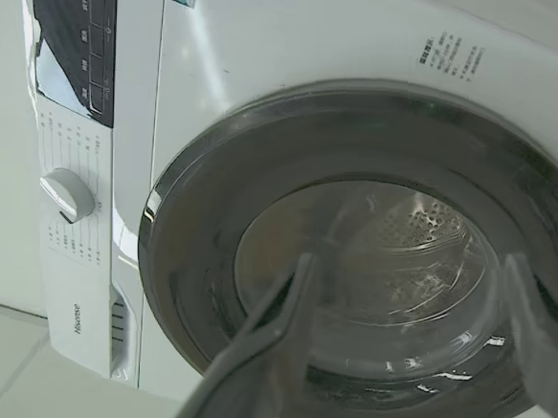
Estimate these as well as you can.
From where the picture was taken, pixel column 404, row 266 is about 22.0 in away.
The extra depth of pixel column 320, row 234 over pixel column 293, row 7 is 6.6 in.
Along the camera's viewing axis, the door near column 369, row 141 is 15.1 in out.
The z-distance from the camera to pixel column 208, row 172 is 17.0 in.
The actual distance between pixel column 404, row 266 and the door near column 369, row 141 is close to 8.9 in.
